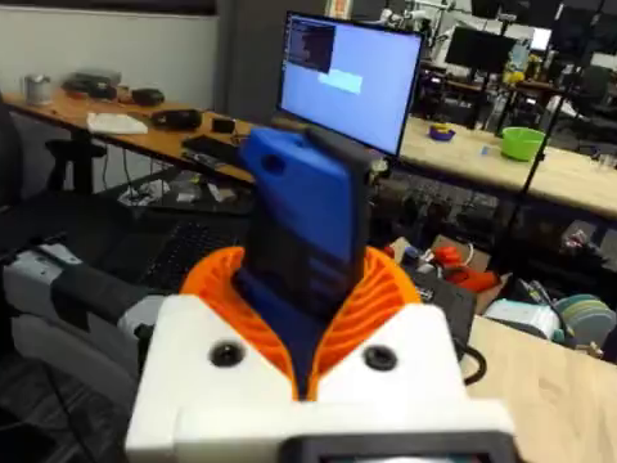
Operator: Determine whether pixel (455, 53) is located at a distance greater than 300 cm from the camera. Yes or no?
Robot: yes
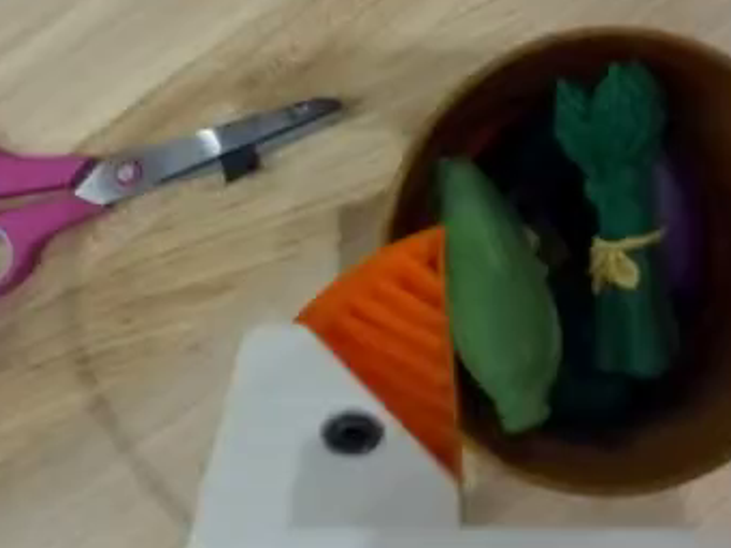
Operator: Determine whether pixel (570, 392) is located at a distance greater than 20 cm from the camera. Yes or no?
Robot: yes
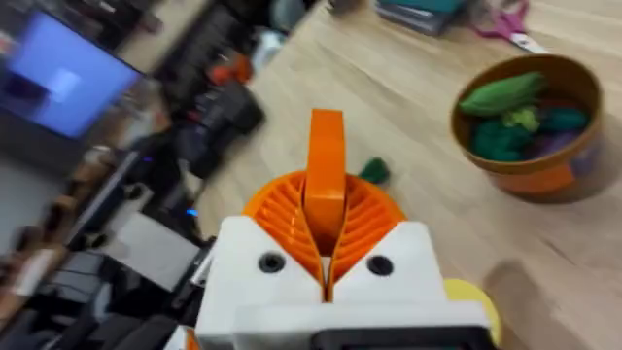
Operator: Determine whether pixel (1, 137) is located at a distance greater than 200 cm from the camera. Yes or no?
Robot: yes
